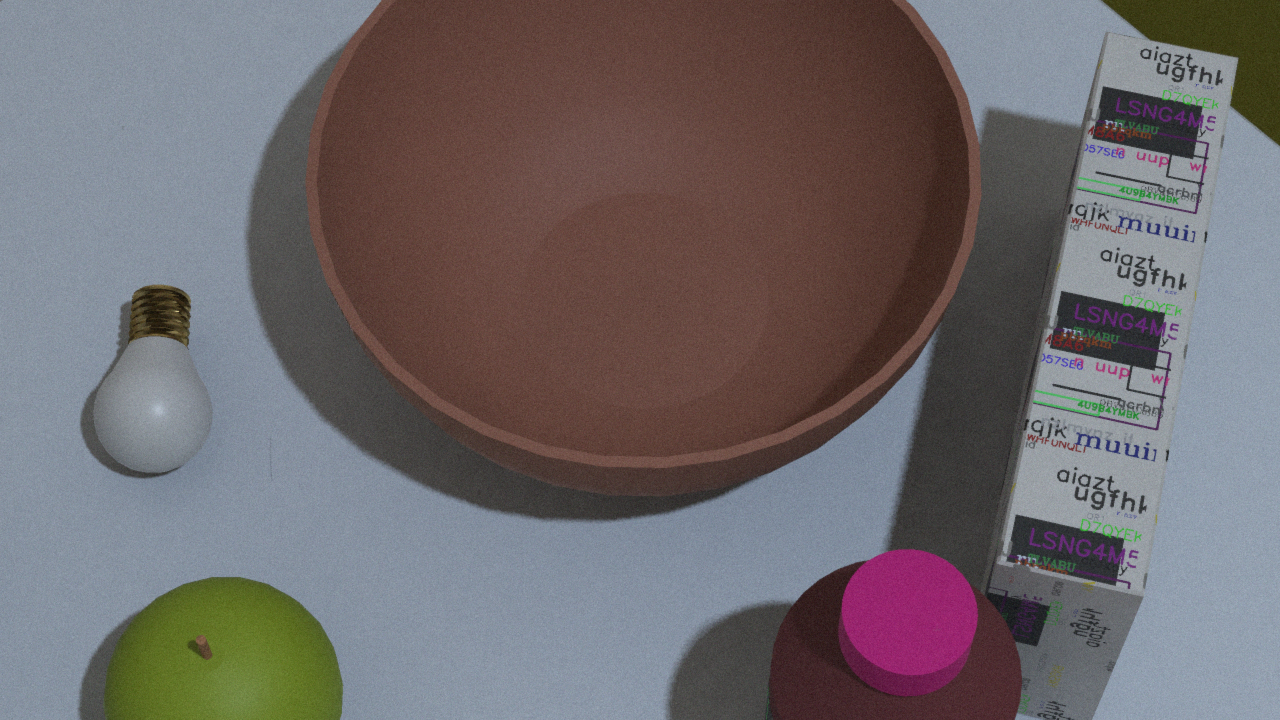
Is the distance from the camera to the bottle at (894, 647) greater than the distance to the bowl at (643, 224)?
no

how far away is the spot at pixel (840, 71) from the camera in this shot
In m, please.
0.740 m

how much further is the spot at pixel (575, 79) than the box at (1107, 369) from the cam
In m, please.
0.123 m

What's the spatial distance between the bottle at (894, 647) and the bowl at (643, 224)? In m, please.
0.222 m

please estimate depth for the spot at pixel (586, 583)
In m, please.
0.712 m

